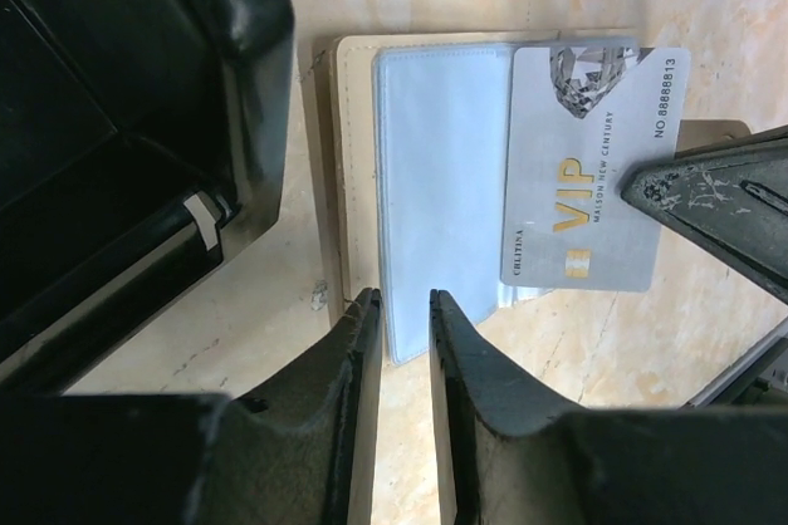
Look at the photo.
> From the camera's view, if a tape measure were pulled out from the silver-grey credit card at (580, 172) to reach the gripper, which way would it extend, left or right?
left
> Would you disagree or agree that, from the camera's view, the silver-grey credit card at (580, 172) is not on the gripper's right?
disagree
